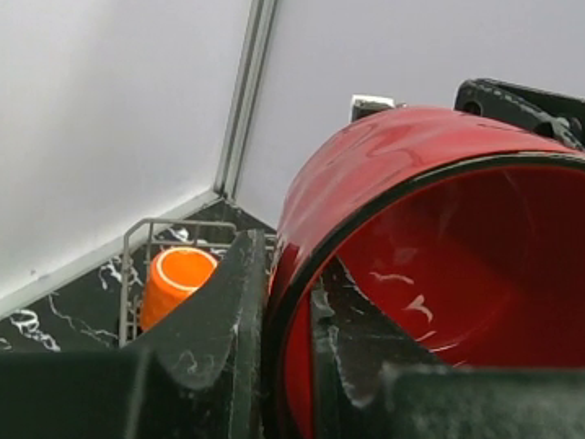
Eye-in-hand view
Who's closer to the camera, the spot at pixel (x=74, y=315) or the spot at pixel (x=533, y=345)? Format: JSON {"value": "spot at pixel (x=533, y=345)"}
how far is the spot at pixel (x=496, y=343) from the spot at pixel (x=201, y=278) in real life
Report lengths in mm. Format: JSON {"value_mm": 553}
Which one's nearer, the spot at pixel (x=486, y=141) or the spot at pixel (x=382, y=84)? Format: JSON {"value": "spot at pixel (x=486, y=141)"}
